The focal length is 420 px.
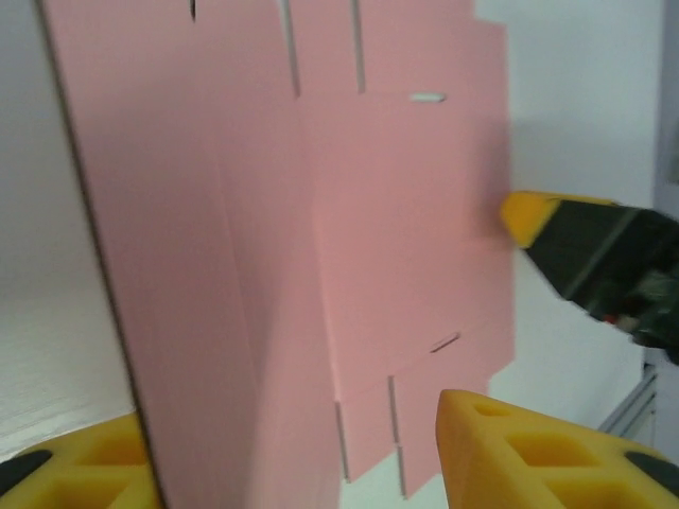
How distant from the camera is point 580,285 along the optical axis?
0.226 meters

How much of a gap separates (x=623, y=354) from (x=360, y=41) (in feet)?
1.681

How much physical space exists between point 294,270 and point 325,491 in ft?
0.358

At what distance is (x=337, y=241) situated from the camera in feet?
0.629

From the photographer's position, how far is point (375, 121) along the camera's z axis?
0.201 m

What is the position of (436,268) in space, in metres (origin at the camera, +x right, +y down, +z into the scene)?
(0.059, 0.008, 0.242)

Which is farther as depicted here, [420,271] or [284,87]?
[420,271]

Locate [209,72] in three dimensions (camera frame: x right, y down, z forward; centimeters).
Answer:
(-4.3, -6.2, 14.1)

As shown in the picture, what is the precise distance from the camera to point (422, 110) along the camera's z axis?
223 millimetres

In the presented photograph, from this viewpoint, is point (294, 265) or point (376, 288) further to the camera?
point (376, 288)

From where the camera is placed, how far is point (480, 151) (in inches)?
10.32

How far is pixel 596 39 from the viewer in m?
0.375

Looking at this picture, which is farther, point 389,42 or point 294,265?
point 389,42

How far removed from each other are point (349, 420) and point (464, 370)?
0.326 ft

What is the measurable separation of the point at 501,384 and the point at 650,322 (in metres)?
0.113

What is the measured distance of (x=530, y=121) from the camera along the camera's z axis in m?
0.305

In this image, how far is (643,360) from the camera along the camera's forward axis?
0.614 m

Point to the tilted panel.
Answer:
(181,266)
